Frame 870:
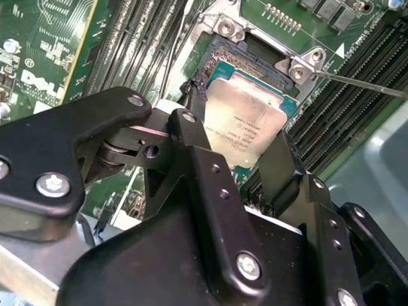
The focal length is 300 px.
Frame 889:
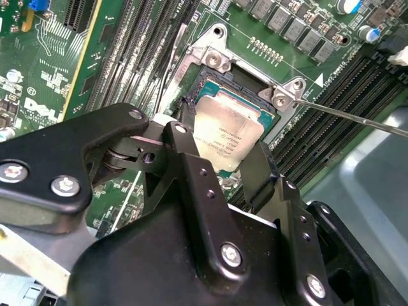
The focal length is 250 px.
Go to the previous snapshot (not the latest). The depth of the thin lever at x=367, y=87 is 5 in.
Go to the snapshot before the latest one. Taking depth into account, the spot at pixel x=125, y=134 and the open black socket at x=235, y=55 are 3 in apart.
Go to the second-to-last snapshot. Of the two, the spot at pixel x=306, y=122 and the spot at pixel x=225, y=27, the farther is the spot at pixel x=306, y=122.
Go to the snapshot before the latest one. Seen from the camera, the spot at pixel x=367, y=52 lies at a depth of 6 in.
